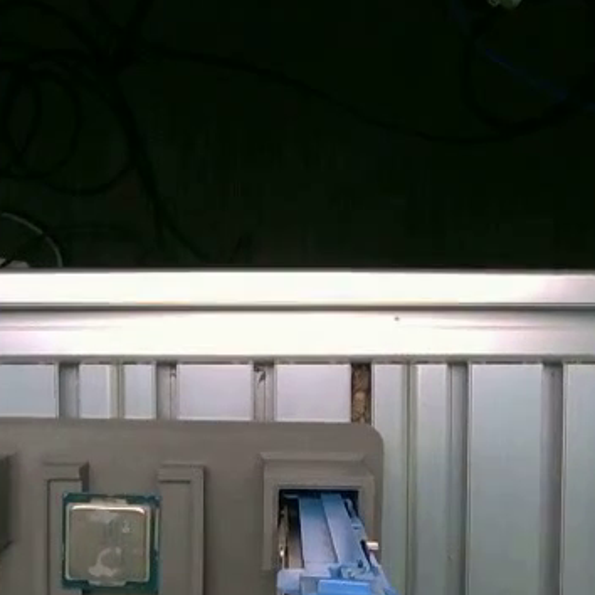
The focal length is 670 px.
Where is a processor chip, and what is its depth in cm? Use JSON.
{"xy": [108, 530], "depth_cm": 25.2}
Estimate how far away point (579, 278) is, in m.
0.273
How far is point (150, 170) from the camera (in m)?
1.089
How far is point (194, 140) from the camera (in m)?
1.088
